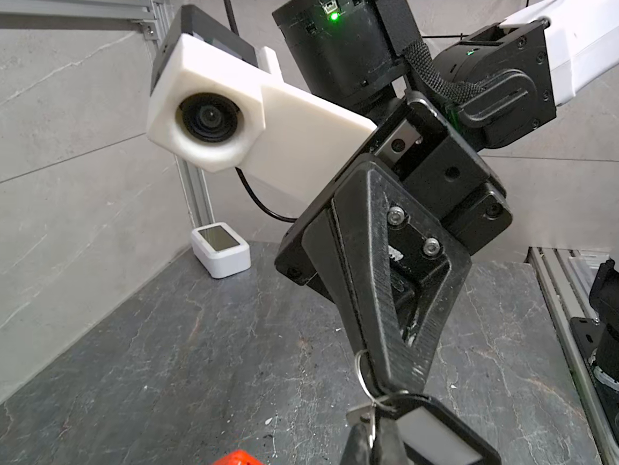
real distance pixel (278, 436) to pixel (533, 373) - 32.7 cm.
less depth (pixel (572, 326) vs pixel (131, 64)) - Pixel (572, 326).
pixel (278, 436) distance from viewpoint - 41.2 cm.
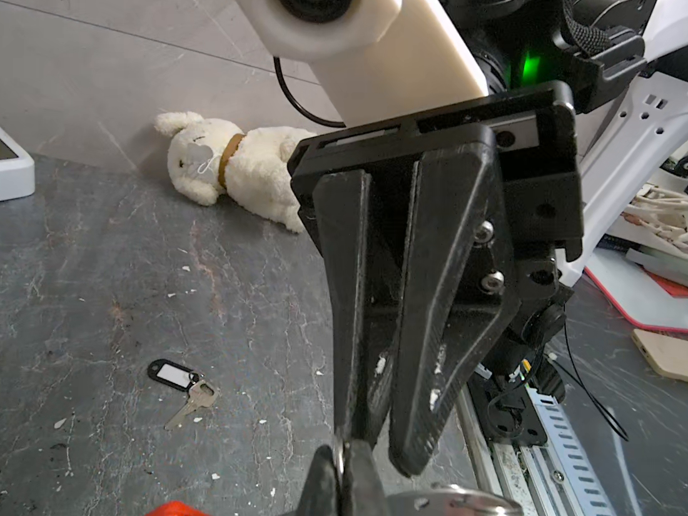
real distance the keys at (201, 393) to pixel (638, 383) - 55.4 cm.
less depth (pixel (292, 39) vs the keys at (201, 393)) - Pixel (292, 39).
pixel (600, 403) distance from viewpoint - 52.1 cm.
